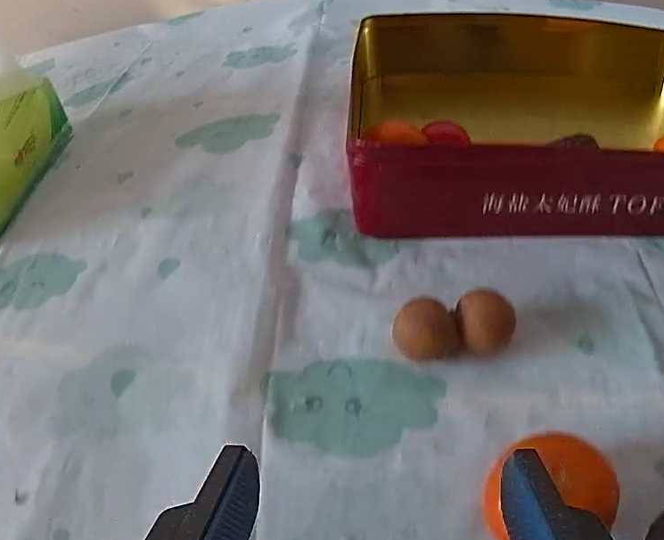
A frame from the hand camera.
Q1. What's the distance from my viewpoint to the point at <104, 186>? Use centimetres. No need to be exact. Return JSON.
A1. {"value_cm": 32}

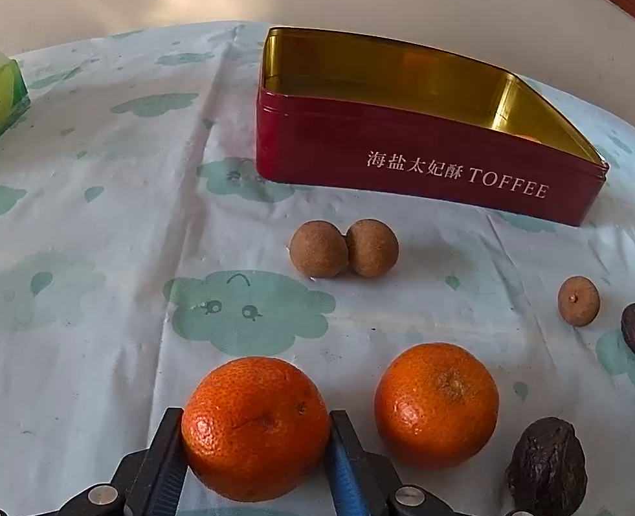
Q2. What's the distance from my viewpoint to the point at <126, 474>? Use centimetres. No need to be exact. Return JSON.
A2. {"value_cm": 7}

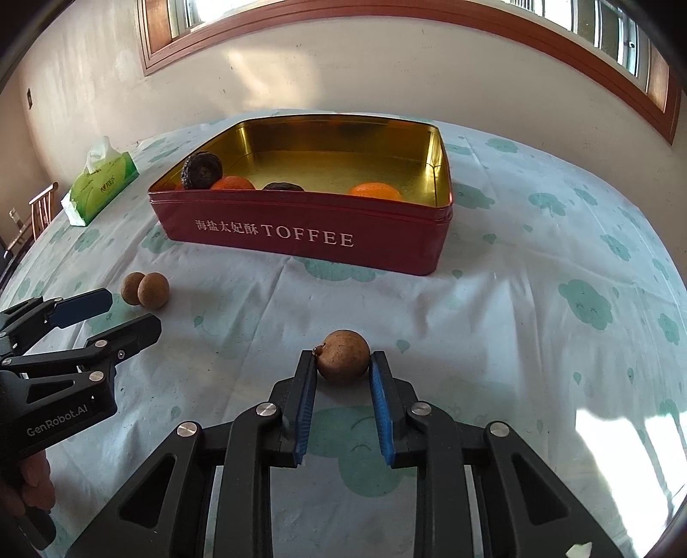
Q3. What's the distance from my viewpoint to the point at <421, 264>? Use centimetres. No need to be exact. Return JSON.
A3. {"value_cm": 16}

